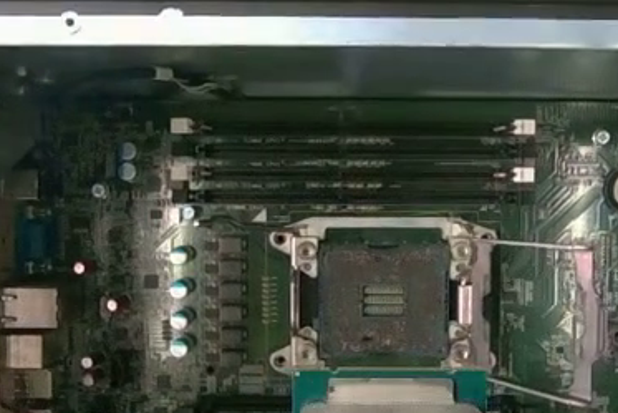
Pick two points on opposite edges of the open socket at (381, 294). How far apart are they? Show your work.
Real size ≈ 8.8 cm
Edges: (290, 294), (487, 294)
Size in pixels = 487 - 290 = 197 px
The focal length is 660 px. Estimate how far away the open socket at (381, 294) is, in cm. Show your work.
Distance from the camera = focal length × real size / size in pixels = 660 × 8.8 / 197 = 29.5 cm
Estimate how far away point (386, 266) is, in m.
0.30
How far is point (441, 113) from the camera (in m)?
0.30
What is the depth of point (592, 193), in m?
0.30
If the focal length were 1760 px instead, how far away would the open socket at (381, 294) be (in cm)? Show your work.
Distance from the camera = focal length × real size / size in pixels = 1760 × 8.8 / 197 = 78.6 cm
